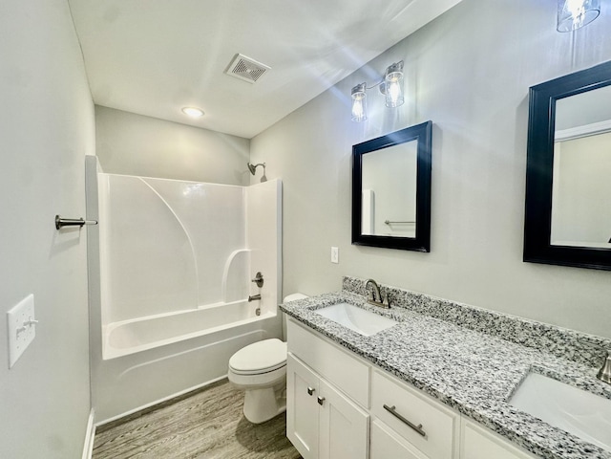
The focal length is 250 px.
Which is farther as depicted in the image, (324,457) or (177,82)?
(177,82)

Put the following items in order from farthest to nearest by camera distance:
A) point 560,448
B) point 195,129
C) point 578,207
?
point 195,129 → point 578,207 → point 560,448

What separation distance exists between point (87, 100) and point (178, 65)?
77cm

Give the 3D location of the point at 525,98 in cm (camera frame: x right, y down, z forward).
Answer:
(90, -53, 103)

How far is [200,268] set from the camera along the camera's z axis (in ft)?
8.98

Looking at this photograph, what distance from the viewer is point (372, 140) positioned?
63.7 inches

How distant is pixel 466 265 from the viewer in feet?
3.98

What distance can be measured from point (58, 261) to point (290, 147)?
1.85 m

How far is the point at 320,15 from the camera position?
1.29 m

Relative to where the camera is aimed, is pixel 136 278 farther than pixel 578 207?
Yes

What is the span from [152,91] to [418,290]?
7.98ft

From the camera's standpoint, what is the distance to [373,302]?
1540mm

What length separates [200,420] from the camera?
5.91ft

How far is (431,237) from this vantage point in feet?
4.41

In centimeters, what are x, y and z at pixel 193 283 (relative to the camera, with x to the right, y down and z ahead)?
(-120, 58, 269)

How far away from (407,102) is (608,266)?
3.70ft

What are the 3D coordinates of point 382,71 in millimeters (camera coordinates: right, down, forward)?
(480, -987, 1574)

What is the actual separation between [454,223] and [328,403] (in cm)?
107

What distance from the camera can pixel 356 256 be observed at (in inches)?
69.5

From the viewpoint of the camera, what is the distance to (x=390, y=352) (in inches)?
38.3

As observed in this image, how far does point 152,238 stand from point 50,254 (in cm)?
166

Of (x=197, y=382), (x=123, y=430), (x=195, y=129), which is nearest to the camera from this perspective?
(x=123, y=430)

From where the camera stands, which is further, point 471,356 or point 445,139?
point 445,139
